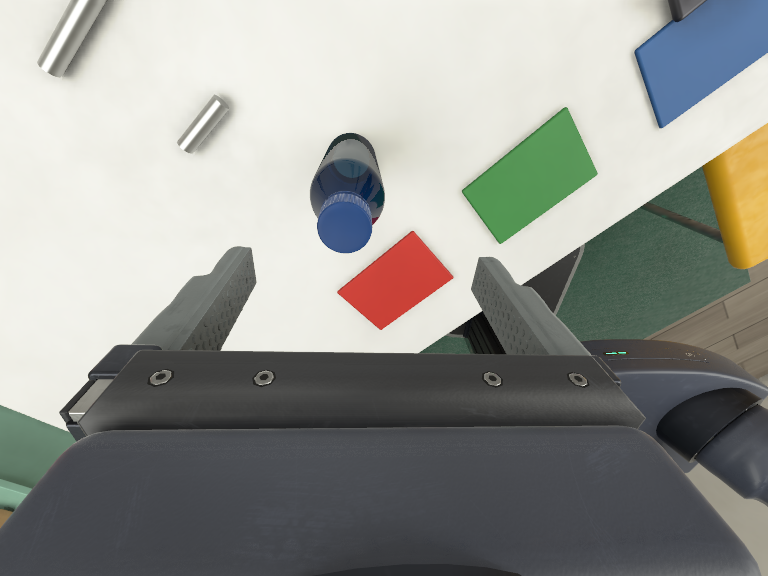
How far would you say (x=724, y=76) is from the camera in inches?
12.70

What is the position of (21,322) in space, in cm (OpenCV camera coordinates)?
(-47.6, 4.5, 42.3)

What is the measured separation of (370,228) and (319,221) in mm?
27

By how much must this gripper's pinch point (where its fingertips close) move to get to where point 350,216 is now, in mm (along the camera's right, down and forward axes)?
(-10, -28, 7)

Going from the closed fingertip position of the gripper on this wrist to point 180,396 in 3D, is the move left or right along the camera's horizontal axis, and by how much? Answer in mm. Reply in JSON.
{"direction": "left", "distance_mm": 32}

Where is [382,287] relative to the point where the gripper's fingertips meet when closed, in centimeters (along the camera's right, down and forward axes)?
(0.6, 0.9, 26.3)

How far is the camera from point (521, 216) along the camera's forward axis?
38.7 centimetres

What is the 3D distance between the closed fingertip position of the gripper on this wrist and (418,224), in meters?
0.240

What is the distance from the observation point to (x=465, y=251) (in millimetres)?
412

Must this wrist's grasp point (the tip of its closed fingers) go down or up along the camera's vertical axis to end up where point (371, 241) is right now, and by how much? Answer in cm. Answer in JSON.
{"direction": "up", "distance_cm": 4.8}

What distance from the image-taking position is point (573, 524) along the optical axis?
0.048 metres

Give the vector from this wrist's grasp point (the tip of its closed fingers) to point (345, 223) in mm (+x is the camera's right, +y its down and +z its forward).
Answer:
(-12, -25, 9)

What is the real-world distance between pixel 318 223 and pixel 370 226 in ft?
0.091

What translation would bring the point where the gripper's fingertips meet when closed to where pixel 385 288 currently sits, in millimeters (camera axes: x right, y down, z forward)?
(10, 10, 264)

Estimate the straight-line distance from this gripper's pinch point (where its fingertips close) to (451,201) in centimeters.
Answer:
24.8

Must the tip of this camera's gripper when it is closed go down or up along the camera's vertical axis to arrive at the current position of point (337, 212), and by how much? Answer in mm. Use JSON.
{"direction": "up", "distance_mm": 30}

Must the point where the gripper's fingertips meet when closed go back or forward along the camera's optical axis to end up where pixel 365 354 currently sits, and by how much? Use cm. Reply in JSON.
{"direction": "back", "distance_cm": 8.6}

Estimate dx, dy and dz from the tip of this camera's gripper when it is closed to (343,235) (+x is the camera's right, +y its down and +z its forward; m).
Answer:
(-0.014, -0.019, 0.012)

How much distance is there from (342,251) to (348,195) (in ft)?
0.101

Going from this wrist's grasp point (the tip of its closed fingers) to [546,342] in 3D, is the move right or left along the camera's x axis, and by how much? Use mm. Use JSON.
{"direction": "right", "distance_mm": 62}
